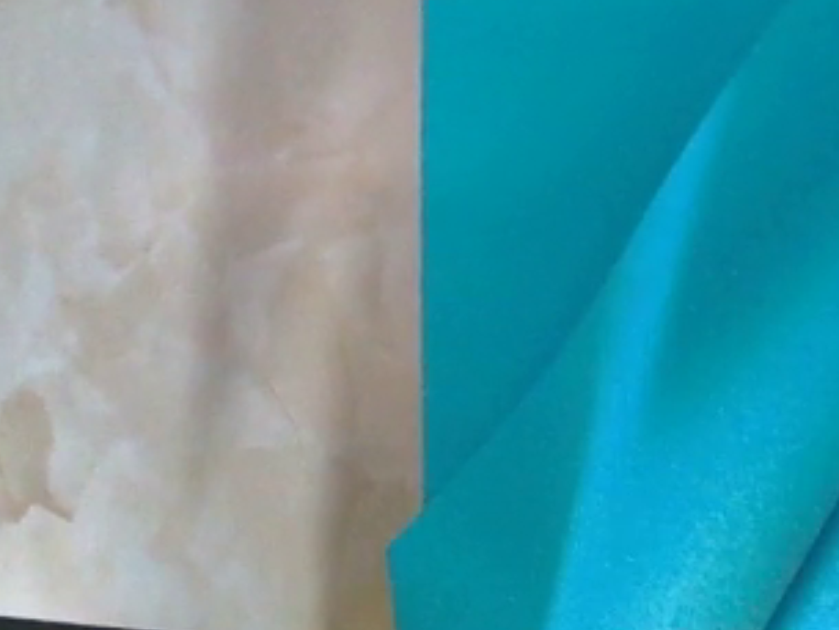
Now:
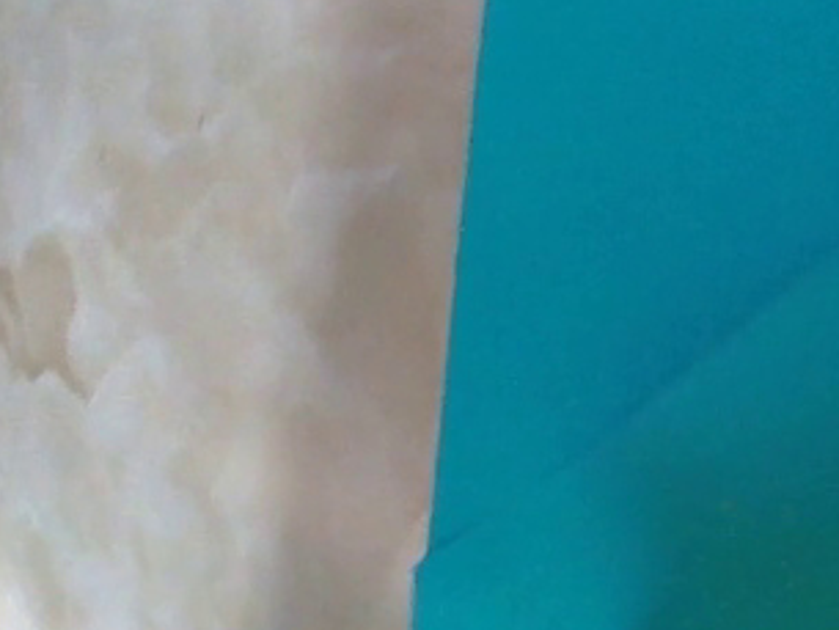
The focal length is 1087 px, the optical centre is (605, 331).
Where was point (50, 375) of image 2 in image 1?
[35, 510]
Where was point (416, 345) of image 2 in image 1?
[336, 362]
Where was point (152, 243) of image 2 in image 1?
[115, 360]
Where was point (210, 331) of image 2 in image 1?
[172, 415]
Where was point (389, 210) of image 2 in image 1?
[301, 267]
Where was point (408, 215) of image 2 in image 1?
[316, 265]
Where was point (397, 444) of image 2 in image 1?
[333, 446]
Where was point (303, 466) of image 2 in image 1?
[263, 496]
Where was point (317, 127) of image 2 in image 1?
[239, 222]
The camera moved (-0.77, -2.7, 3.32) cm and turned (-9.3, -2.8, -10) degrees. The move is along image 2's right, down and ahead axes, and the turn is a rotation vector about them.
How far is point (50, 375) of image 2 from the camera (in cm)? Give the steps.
Same point in image 1: (35, 510)
Lens distortion: small
Without the rotation = (35, 510) rotated by (9.3, 2.8, 10) degrees = (98, 237)
Shift in y = 237 - 375 = -138 px
Pixels from centre = 237 - 331 = -94 px
Depth = (focal length * move down - pixels from centre * move ahead) / shift = (1087 * (-2.7) - (-94) * 3.32) / (-138) = (-2934.9 - (-312.08)) / (-138) = -2622.82 / (-138) = 19.0 cm
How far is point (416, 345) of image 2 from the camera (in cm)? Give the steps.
Same point in image 1: (336, 362)
Lens distortion: small
Without the rotation = (336, 362) rotated by (9.3, 2.8, 10) degrees = (403, 143)
Shift in y = 143 - 345 = -202 px
Pixels from centre = 143 - 331 = -188 px
Depth = (focal length * move down - pixels from centre * move ahead) / shift = (1087 * (-2.7) - (-188) * 3.32) / (-202) = (-2934.9 - (-624.16)) / (-202) = -2310.74 / (-202) = 11.4 cm
